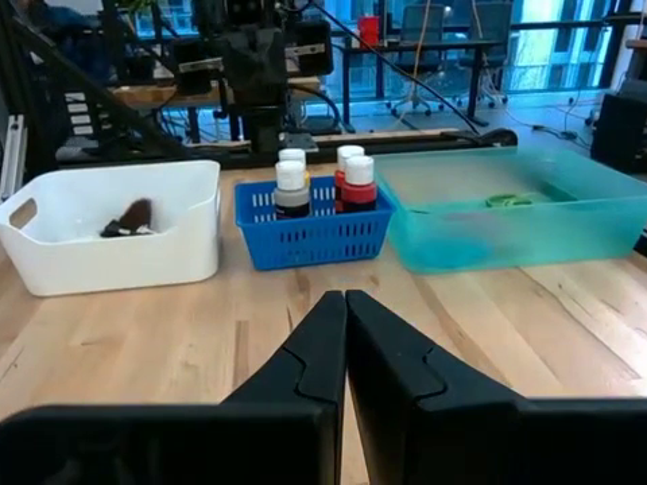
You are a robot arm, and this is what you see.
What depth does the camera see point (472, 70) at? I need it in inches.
173.8 inches

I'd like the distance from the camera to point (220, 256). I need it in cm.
46.2 centimeters

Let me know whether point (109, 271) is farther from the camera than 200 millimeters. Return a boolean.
true

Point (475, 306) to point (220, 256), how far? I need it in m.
0.256 meters

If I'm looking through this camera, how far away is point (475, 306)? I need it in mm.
374 millimeters

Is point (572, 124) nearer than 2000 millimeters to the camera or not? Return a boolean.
false

